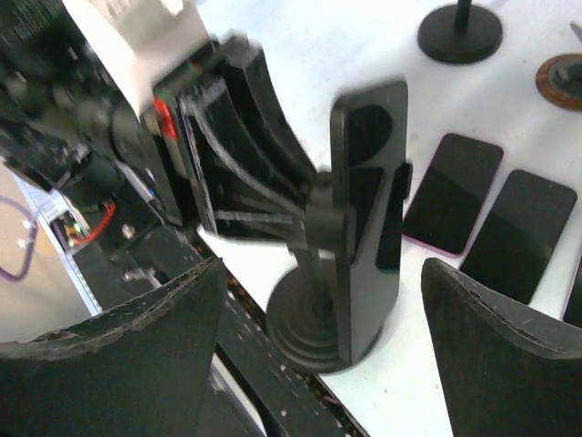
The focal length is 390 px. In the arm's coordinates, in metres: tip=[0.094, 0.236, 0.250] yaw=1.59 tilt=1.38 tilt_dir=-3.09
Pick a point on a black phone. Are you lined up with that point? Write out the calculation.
Black phone: pixel (442, 213)
Where the gripper would land if lowered vertically: (344, 312)
Error right in the image ~ 0.086 m
Error up in the image ~ 0.147 m
Image right, in the arm's axes = (cos(yaw), sin(yaw)) = (cos(1.59), sin(1.59)) = (-0.019, 1.000)
Image up, in the arm's axes = (-sin(yaw), cos(yaw)) = (-1.000, -0.019)
Move = error right * image right + error up * image up = 0.086 * (-0.019, 1.000) + 0.147 * (-1.000, -0.019) = (-0.149, 0.083) m
New position = tip + move = (0.094, 0.236) + (-0.149, 0.083) = (-0.055, 0.319) m
Distance to move = sqrt((-0.149)**2 + 0.083**2) = 0.171 m
Lined up (within 0.02 m)? 0.171 >= 0.02, so no
